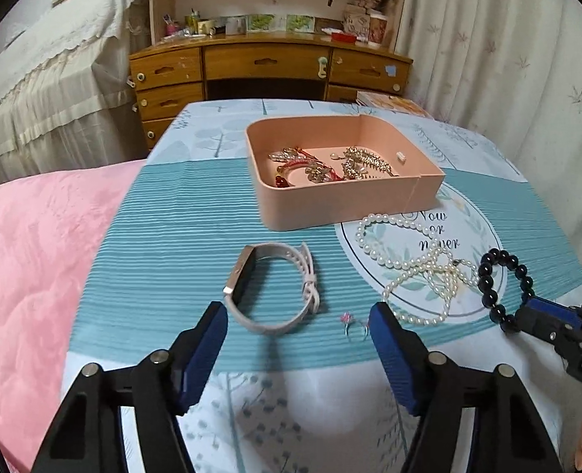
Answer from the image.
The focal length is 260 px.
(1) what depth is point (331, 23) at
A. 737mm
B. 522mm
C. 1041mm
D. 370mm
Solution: C
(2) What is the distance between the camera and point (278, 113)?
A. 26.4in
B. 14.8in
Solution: B
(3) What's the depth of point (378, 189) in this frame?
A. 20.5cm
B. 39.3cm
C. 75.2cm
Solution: A
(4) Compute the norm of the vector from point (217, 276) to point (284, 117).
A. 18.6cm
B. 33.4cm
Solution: A
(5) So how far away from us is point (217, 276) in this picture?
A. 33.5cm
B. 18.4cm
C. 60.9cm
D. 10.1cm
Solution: B
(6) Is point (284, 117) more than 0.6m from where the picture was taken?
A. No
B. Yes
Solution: A
